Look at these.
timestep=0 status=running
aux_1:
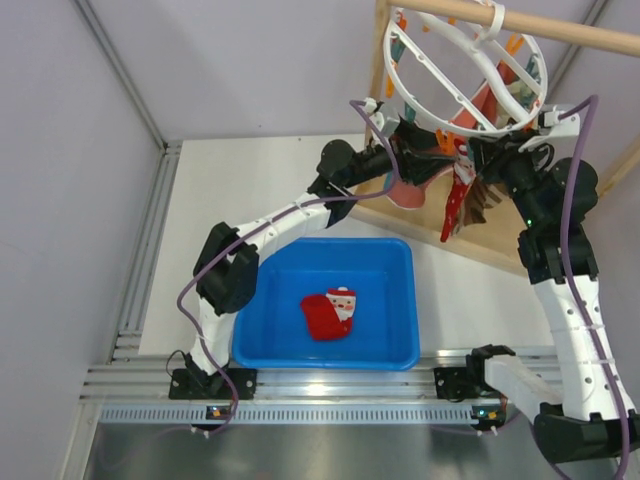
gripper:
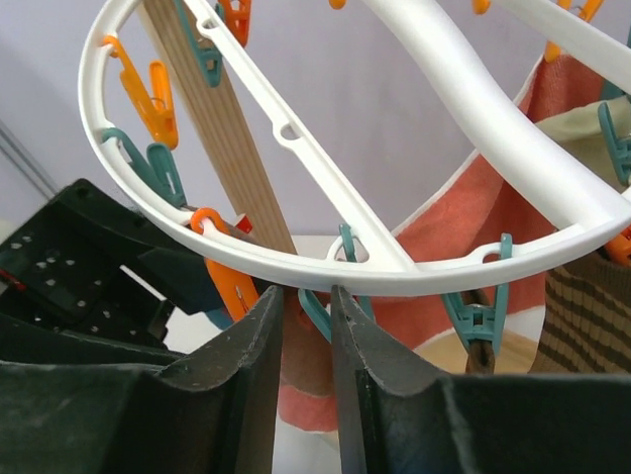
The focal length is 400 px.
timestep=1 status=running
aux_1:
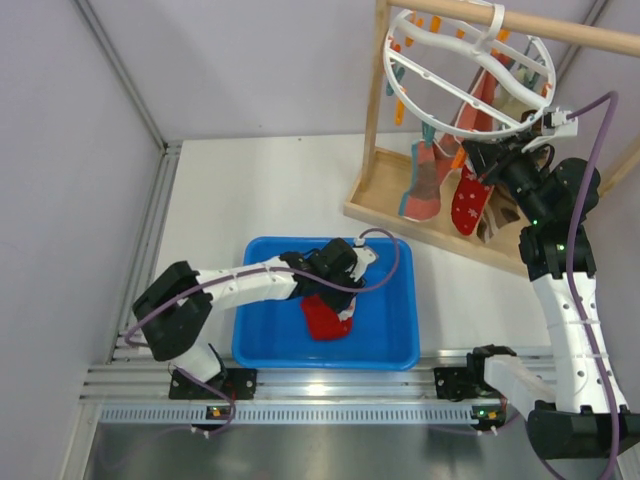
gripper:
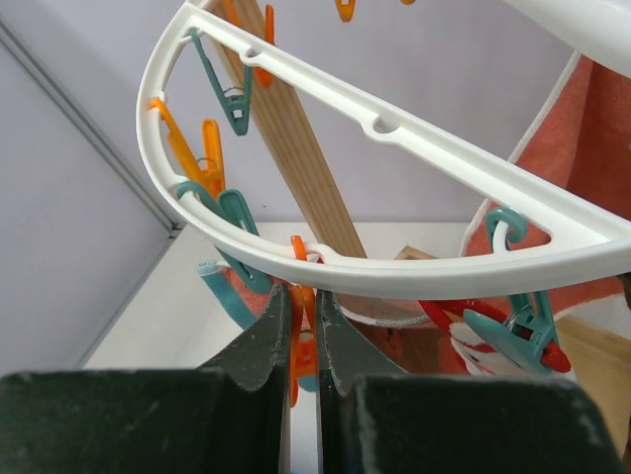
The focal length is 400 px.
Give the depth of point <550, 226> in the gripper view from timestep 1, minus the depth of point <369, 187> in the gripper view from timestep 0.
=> -0.568m
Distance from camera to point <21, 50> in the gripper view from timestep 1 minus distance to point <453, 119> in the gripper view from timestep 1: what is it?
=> around 0.202m
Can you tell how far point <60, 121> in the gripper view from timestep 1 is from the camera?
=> around 0.840m
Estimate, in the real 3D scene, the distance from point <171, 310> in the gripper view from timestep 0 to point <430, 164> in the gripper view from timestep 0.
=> around 0.479m
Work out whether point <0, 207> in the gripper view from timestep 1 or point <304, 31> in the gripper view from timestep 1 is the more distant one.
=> point <0, 207> in the gripper view from timestep 1
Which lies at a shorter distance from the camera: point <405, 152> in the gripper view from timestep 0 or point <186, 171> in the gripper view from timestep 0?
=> point <405, 152> in the gripper view from timestep 0
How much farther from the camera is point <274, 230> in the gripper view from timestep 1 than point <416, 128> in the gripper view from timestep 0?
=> 0.305m
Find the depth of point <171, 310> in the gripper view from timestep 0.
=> around 0.250m
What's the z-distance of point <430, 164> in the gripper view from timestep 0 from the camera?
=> around 0.613m
